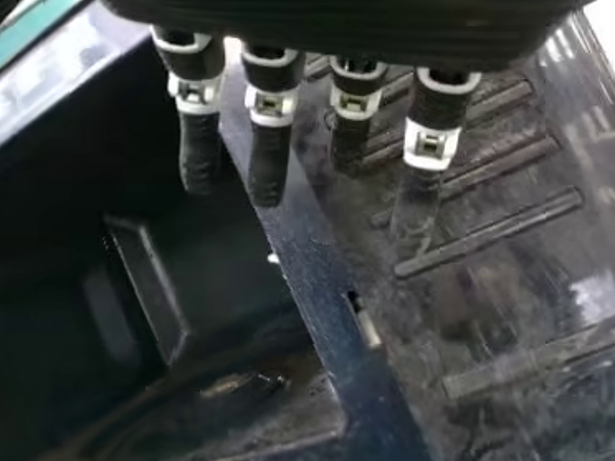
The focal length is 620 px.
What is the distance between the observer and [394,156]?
0.204m

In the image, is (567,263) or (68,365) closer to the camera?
(567,263)

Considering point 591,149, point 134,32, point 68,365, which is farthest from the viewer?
point 68,365

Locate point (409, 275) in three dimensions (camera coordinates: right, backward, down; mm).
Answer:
(34, -208, 15)

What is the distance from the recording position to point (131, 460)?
34.2cm

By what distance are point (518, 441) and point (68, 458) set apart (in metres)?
0.324

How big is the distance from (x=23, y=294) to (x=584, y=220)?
1.468ft

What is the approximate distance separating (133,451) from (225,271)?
259 mm

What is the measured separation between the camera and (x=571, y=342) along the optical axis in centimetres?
19.2

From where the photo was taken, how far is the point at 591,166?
0.182m

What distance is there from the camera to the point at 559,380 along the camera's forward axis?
0.195 m

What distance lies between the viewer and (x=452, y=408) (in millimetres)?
211

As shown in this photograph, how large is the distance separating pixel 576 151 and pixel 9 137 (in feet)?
0.836

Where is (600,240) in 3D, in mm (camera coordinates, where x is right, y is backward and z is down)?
(93, -184, 4)

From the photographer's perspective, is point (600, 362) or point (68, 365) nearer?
point (600, 362)

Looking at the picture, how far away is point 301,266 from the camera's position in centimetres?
25.2

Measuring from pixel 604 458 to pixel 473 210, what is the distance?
0.099 m

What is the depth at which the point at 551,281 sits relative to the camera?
0.192 meters

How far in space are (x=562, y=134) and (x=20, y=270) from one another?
17.32 inches

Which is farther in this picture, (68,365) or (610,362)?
(68,365)

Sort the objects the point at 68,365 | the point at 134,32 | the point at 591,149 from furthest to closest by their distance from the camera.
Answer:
1. the point at 68,365
2. the point at 134,32
3. the point at 591,149

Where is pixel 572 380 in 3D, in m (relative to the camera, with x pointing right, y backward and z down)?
(0.089, -0.194, 0.051)

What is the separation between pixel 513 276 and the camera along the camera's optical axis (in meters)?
0.196
